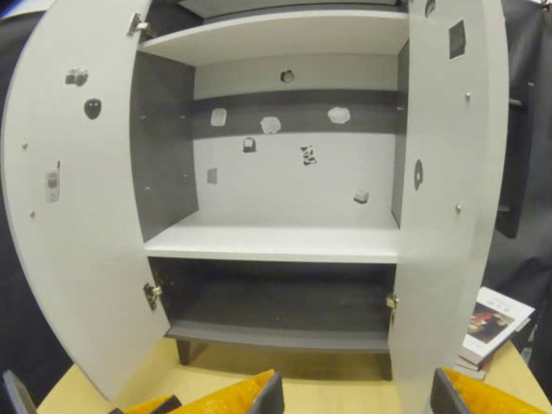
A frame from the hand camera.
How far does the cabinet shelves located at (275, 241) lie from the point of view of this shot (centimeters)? 54.4 cm, roughly.
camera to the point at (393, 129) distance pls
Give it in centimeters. The camera is 61.9 cm from the point at (393, 129).
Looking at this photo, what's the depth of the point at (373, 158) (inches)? About 25.5 in from the camera.
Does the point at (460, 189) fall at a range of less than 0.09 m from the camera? no
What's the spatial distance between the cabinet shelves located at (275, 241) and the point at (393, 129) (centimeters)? The distance is about 37.2 cm.
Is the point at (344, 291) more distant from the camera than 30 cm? yes
